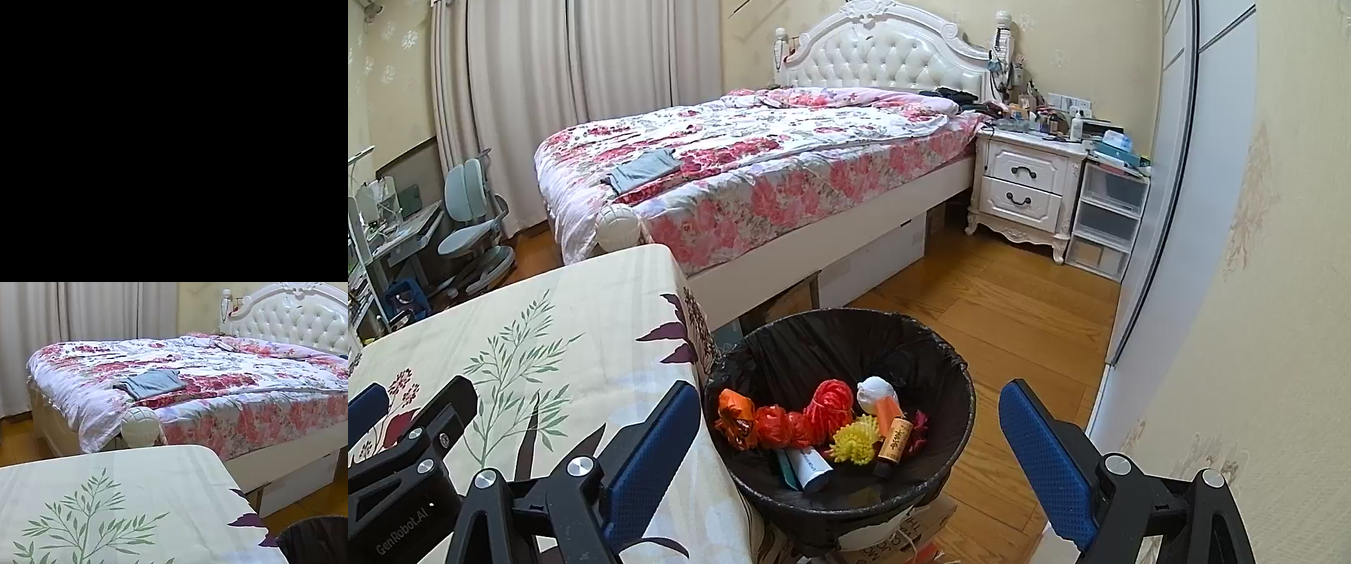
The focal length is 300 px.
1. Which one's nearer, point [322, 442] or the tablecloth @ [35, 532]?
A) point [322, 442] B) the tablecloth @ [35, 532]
B)
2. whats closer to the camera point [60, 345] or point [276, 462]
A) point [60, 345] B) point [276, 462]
B)
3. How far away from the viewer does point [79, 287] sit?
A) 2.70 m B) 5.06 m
A)
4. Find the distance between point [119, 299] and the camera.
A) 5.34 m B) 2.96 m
B)
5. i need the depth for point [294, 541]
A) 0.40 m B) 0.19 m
A)
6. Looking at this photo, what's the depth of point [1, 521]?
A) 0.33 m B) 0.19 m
A)
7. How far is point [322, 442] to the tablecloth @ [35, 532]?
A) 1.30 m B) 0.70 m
A)
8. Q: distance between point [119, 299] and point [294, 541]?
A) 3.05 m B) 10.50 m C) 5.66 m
A)
